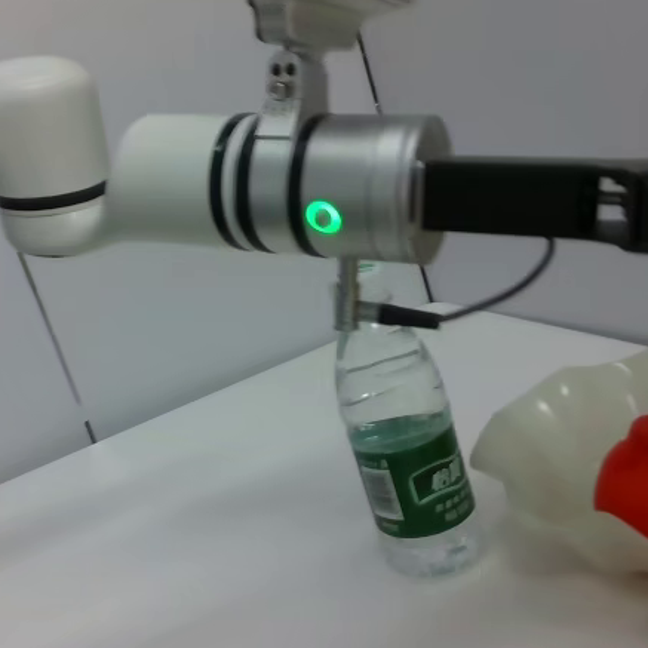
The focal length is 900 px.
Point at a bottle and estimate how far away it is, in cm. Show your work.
Location: (392, 393)
Endpoints: (369, 324), (444, 572)
Span in pixels = √((444 - 369)² + (572 - 324)²) = 259 px
True span ≈ 14.6 cm
Distance = focal length · true span / span in pixels = 900 · 14.6 / 259 = 50.7 cm
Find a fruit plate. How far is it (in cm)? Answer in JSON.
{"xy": [546, 444], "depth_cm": 55.3}
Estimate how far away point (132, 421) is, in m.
0.95
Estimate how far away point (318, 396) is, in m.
0.84
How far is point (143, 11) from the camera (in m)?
0.87
